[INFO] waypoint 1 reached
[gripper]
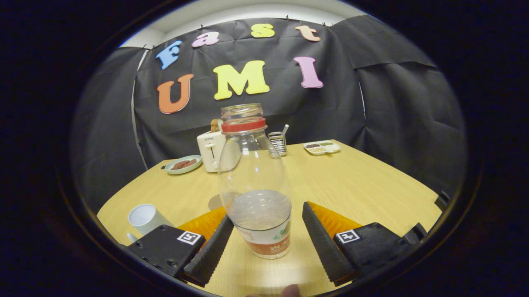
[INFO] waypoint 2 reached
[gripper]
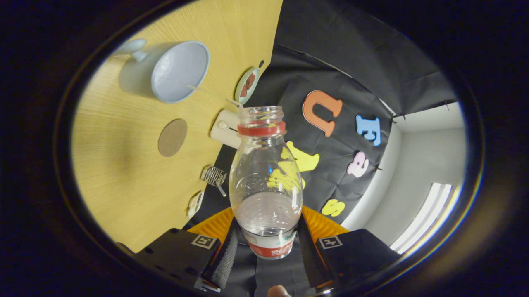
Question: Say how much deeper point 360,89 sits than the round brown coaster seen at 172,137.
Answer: 0.629m farther.

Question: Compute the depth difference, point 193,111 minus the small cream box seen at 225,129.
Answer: -0.128m.

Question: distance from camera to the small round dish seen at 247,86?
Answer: 0.540m.

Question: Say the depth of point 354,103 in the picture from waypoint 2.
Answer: 0.933m, roughly.

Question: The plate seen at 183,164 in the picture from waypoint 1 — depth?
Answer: 0.556m, roughly.

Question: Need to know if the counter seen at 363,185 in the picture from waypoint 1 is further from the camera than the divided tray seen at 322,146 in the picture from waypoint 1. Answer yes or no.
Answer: no

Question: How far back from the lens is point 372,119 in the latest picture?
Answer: Point 372,119 in the latest picture sits about 1.002m away.

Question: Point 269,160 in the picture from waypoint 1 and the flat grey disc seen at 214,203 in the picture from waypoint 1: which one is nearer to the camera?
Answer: The closer one is point 269,160 in the picture from waypoint 1.

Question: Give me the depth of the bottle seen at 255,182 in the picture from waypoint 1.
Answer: Roughly 0.094m.

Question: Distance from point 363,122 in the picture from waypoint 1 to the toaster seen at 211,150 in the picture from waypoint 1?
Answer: Straight line: 1.003m.

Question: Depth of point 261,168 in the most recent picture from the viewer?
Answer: Somewhere near 0.090m.

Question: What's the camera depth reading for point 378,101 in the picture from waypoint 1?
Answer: Roughly 0.626m.

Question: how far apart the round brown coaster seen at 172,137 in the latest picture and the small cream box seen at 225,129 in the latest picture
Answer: It's about 0.197m.

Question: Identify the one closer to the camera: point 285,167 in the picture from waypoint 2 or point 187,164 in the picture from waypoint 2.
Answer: Should be point 285,167 in the picture from waypoint 2.

